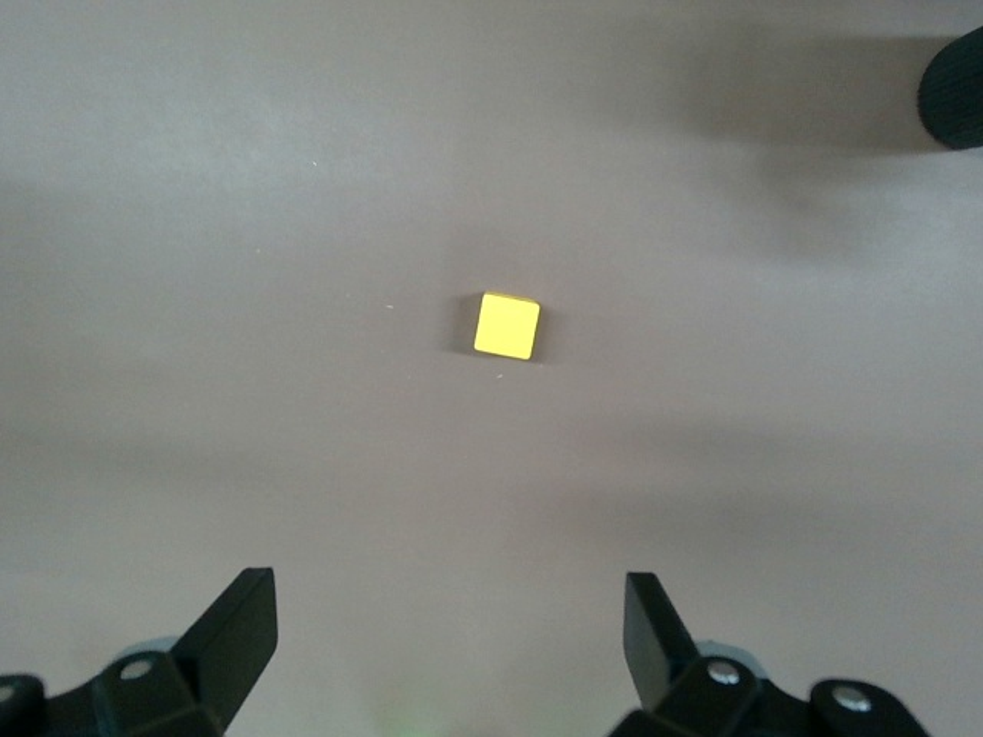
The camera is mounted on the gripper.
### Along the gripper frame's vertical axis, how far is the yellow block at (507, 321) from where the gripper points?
6.1 centimetres up.

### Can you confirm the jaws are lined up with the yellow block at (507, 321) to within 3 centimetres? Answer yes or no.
No.

